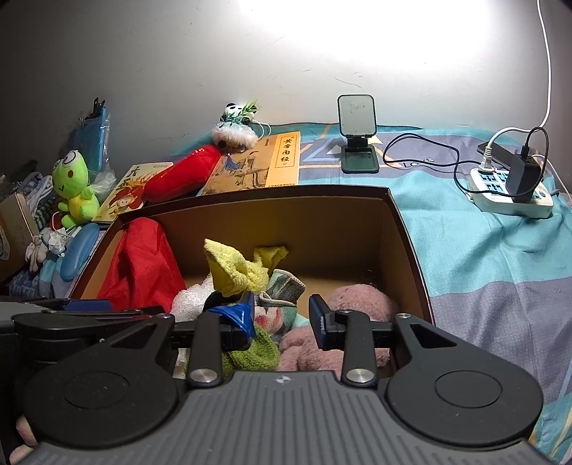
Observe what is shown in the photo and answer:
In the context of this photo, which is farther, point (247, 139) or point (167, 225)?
point (247, 139)

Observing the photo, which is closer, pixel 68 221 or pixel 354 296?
pixel 354 296

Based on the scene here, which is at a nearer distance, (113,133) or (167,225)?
(167,225)

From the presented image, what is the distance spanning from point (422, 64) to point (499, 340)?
53.9 centimetres

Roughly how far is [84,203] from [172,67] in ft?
1.29

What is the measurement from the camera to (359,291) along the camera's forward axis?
222 mm

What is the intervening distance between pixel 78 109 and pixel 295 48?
68.6 cm

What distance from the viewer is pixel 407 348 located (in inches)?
2.55

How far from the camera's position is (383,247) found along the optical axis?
27.6 centimetres

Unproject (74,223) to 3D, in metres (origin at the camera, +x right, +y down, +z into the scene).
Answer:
(-0.533, -0.023, 0.523)

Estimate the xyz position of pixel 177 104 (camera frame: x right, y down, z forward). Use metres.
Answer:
(-0.270, -0.324, 0.582)

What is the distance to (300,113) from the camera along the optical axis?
1.887ft

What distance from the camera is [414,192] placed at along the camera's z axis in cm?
37.9

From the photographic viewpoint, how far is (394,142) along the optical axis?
0.52m

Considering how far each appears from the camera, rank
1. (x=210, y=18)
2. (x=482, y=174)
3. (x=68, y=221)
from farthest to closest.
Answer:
(x=68, y=221), (x=210, y=18), (x=482, y=174)

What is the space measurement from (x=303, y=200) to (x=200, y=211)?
0.12m

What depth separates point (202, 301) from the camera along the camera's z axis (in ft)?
0.84

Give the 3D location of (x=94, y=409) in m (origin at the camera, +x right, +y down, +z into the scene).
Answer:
(-0.039, 0.037, 0.035)

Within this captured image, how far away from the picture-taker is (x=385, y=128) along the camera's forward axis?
1.805 ft

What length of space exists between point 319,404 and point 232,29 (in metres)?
0.63

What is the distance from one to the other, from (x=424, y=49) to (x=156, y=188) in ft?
2.09

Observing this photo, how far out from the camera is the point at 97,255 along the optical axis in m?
0.25

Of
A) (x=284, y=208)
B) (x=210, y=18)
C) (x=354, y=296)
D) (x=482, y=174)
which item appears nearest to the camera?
(x=354, y=296)
